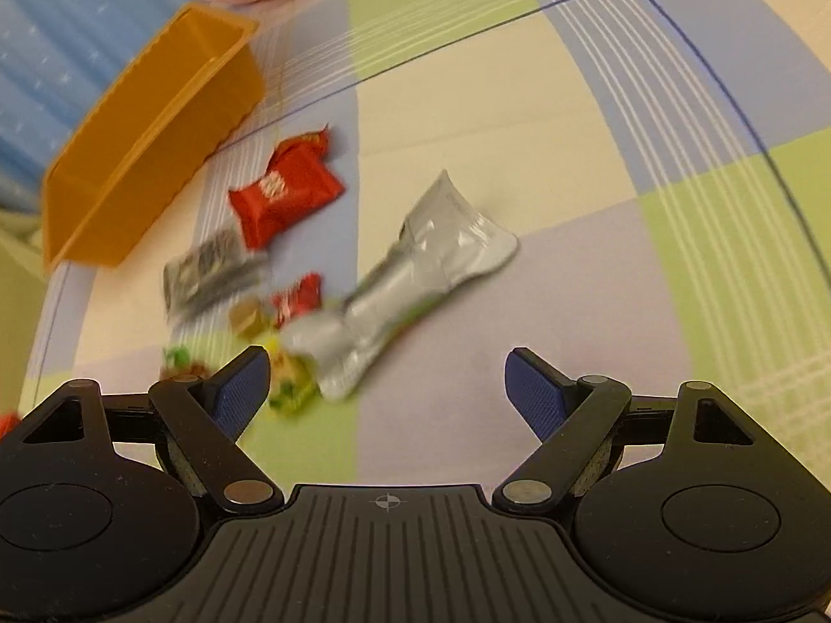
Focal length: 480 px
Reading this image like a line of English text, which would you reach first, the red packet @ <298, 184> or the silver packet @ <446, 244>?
the red packet
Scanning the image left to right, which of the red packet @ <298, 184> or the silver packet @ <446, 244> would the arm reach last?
the silver packet
